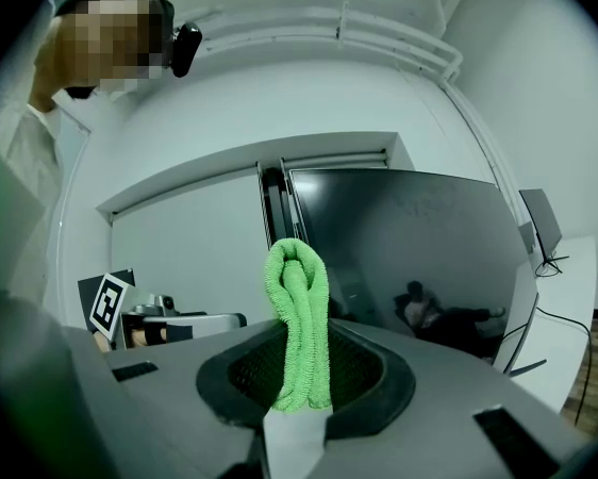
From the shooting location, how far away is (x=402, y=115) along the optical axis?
813 mm

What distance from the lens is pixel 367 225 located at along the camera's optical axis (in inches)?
5.77

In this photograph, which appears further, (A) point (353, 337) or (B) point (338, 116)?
(B) point (338, 116)

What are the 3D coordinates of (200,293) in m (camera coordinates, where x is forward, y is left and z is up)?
(0.782, 0.540, -0.290)

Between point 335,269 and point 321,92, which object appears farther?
point 321,92

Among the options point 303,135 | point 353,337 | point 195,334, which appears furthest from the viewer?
point 303,135

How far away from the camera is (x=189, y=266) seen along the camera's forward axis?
805 millimetres

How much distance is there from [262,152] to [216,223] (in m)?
0.470

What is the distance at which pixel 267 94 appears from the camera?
84.5 centimetres

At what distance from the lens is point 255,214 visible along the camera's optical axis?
0.859 metres

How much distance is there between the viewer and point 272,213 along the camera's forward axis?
0.944 meters

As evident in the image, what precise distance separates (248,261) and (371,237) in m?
0.761

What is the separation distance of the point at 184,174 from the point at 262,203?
52.8cm

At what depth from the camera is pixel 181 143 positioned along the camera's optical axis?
0.781 meters

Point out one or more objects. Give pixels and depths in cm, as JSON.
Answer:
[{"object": "cloth", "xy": [298, 325], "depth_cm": 8.9}]

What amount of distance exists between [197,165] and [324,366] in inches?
41.55

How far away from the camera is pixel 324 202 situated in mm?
149

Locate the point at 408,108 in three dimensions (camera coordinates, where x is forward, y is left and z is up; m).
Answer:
(0.835, -0.794, 0.994)
